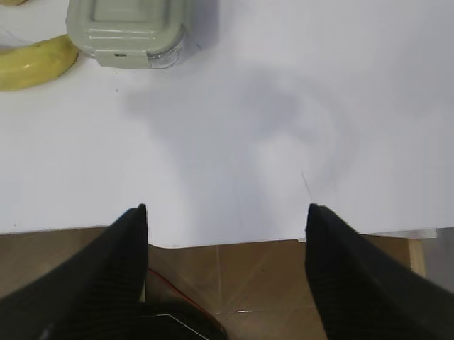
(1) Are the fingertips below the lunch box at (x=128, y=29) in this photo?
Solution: Yep.
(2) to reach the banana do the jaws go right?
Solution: Nope.
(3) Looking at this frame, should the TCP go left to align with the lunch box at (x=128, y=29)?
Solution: Yep.
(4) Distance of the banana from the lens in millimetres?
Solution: 320
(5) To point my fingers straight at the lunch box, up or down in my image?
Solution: up
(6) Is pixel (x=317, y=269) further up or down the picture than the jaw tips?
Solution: Down.
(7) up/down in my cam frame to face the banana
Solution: up
